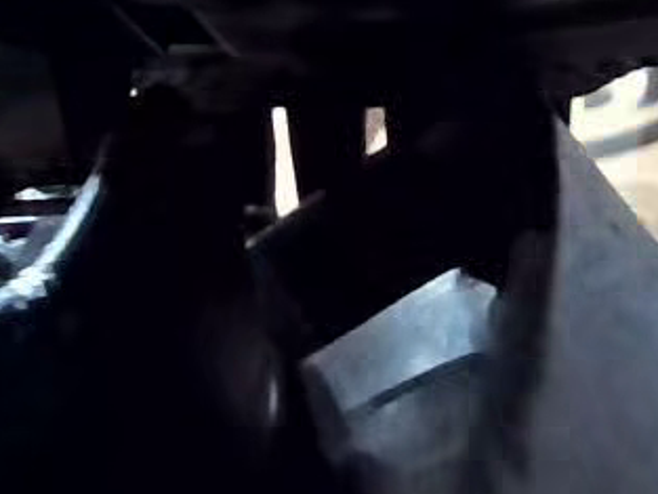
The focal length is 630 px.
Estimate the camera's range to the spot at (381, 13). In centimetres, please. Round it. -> 6cm.
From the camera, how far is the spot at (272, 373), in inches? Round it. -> 3in.
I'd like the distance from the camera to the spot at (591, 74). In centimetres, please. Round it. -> 7cm.
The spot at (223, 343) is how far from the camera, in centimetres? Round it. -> 6cm.
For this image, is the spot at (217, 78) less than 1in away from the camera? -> No.
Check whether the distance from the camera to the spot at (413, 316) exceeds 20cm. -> No.
